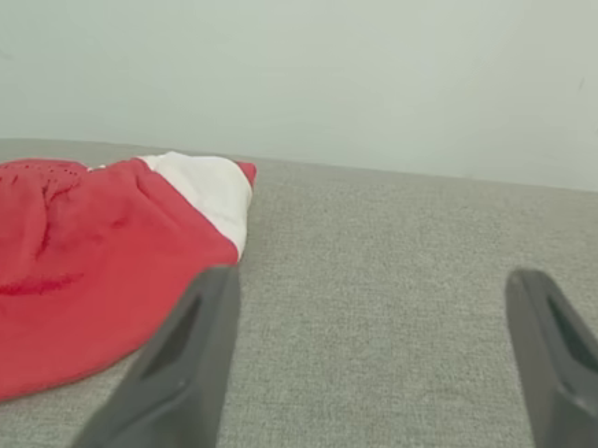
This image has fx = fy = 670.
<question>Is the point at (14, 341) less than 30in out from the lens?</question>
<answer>Yes.</answer>
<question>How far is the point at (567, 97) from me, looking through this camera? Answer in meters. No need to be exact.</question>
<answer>Approx. 0.63m.</answer>
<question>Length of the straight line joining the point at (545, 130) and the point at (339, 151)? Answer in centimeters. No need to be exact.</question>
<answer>Approx. 20cm.</answer>
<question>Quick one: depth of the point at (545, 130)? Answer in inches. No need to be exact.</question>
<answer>Approx. 25in.</answer>
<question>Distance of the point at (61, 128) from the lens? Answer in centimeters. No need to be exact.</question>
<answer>Approx. 67cm.</answer>
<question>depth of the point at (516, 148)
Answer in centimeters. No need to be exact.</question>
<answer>Approx. 65cm.</answer>
